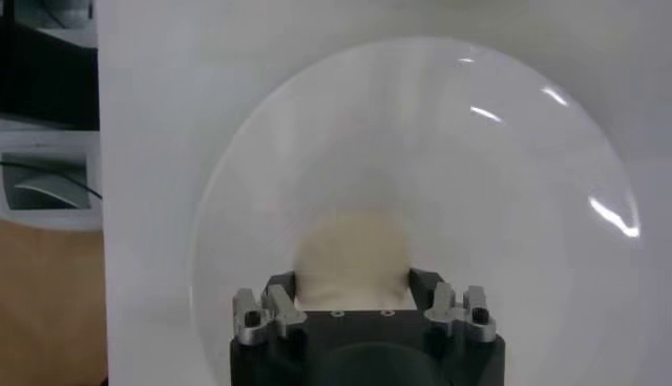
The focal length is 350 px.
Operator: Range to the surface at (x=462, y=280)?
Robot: 253 millimetres
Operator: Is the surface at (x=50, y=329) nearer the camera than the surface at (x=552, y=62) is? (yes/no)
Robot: no
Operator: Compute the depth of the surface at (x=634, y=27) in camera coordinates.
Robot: 266 millimetres
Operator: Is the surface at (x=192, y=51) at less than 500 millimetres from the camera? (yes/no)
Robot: yes
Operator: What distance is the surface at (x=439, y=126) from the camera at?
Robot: 245 millimetres
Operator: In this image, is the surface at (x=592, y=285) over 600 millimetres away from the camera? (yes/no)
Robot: no
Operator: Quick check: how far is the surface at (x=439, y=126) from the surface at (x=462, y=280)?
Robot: 113 millimetres
